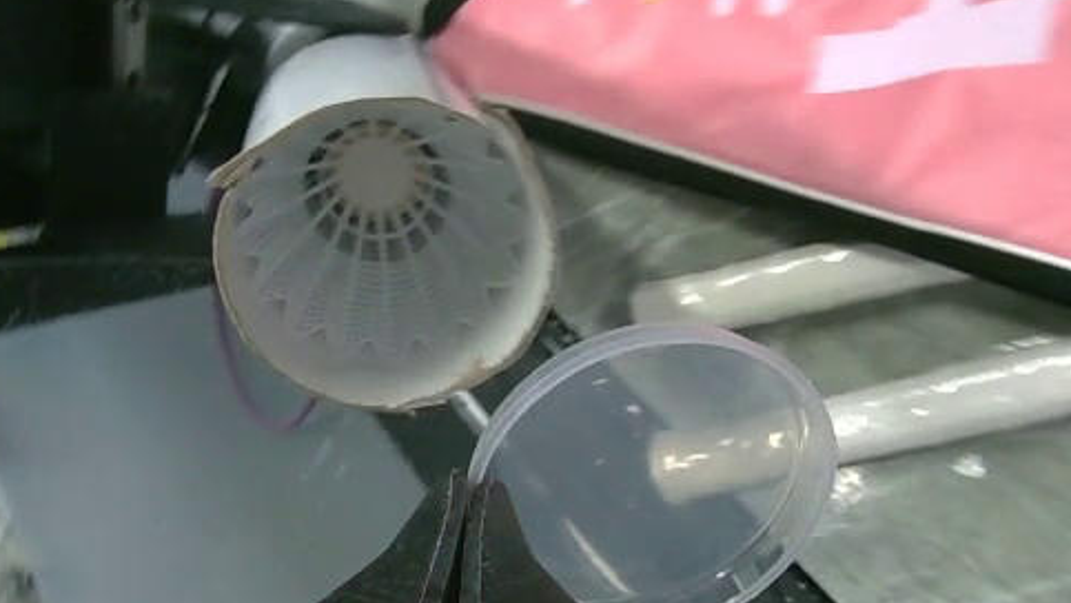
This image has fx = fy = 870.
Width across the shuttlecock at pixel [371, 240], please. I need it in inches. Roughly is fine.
approximately 3in
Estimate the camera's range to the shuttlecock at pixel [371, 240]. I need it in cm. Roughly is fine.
approximately 19cm
